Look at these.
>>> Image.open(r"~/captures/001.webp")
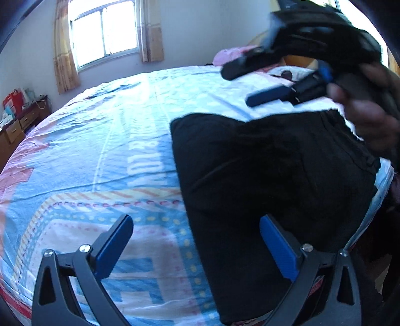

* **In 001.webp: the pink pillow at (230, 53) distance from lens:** 103.9 centimeters.
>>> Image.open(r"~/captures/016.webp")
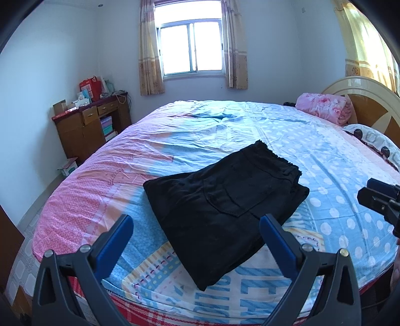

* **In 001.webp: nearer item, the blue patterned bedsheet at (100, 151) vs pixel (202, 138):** Pixel (202, 138).
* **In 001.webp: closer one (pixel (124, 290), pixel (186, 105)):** Pixel (124, 290).
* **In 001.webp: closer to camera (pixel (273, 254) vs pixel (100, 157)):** Pixel (273, 254).
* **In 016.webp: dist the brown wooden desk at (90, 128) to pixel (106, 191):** 153.7 centimeters.
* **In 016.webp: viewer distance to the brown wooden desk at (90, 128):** 137.2 centimeters.
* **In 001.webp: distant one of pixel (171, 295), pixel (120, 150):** Pixel (120, 150).
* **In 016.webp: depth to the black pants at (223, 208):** 24.1 centimeters.
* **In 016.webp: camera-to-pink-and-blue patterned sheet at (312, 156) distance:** 41.7 centimeters.
